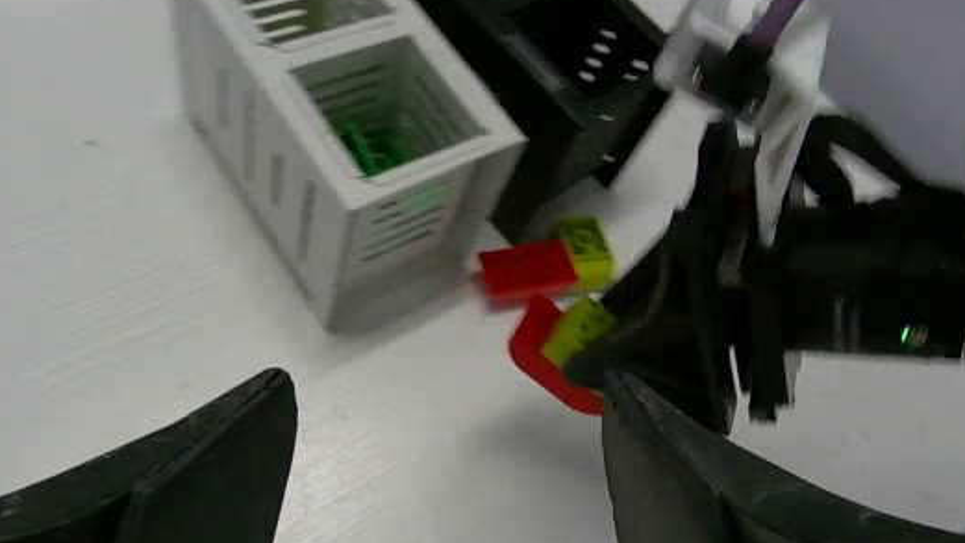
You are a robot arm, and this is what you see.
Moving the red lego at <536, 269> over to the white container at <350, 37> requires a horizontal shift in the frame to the left.
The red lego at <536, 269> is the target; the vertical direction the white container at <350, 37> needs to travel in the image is down.
